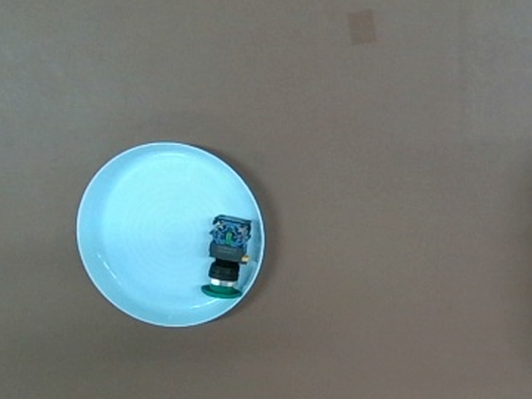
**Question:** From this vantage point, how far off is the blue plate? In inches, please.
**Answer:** 22.8 inches

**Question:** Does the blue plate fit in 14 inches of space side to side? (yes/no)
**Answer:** Yes

